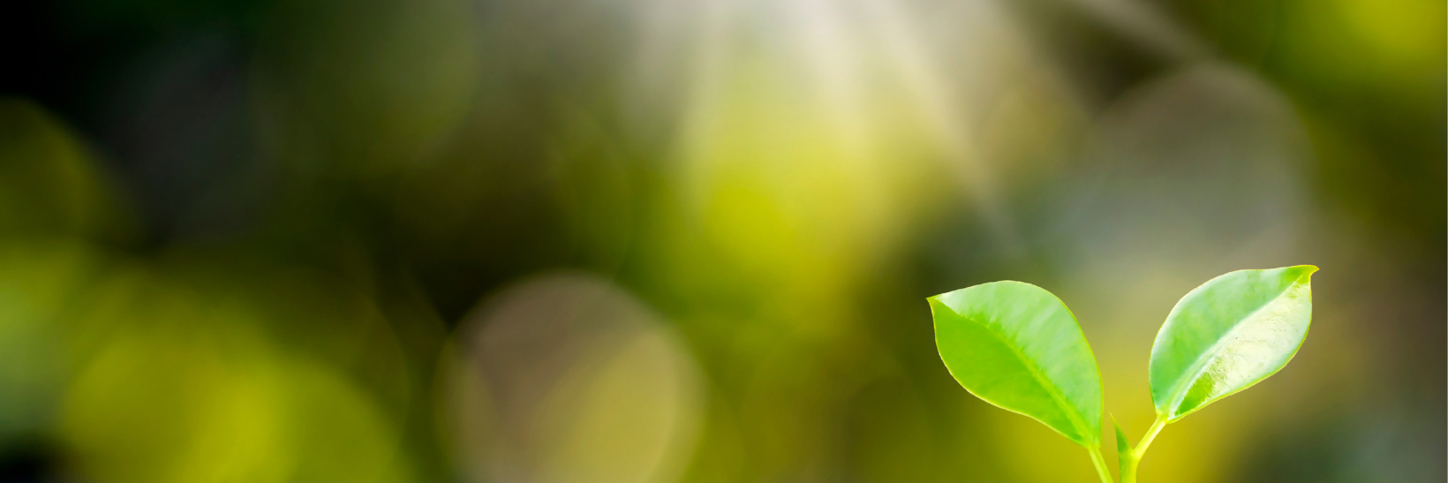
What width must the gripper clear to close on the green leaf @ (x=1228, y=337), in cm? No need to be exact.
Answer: 2 centimeters.
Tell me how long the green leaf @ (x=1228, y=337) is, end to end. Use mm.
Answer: 34 millimeters.
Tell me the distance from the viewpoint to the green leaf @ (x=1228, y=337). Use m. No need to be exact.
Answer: 0.13 meters.
